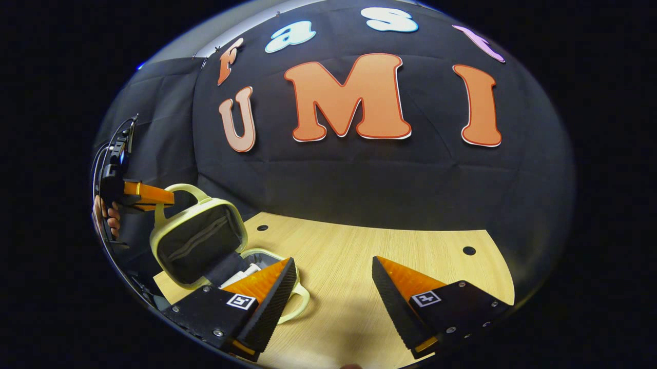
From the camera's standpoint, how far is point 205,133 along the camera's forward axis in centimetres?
63.0

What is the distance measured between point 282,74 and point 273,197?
56.4cm

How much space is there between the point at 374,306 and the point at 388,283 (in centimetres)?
31.4

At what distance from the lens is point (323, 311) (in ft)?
0.941

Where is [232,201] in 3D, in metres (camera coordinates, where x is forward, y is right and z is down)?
(0.759, -0.521, 0.071)

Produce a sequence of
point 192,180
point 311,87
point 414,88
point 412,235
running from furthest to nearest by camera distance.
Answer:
point 192,180 > point 412,235 > point 311,87 > point 414,88

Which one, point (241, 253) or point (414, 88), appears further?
point (241, 253)

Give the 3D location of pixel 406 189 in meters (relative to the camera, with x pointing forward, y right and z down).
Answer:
(0.464, 0.234, 0.000)

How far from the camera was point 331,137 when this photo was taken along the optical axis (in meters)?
0.456

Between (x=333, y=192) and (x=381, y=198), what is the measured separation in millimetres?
166

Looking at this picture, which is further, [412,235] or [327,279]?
[412,235]

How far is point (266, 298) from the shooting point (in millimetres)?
76

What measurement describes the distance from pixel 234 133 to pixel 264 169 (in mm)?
242

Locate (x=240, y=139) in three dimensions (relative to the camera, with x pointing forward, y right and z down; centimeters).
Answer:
(58.4, -37.6, -23.9)

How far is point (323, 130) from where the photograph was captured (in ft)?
1.481

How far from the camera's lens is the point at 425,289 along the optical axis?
7.6 centimetres

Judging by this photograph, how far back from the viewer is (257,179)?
66.0 centimetres

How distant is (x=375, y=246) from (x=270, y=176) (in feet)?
1.640

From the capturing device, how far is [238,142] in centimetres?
59.6

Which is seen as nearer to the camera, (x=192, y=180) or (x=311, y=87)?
(x=311, y=87)

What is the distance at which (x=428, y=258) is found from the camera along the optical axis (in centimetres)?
40.8

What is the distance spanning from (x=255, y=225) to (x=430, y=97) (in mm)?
854

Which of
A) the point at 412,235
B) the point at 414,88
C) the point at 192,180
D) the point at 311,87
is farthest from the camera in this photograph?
the point at 192,180
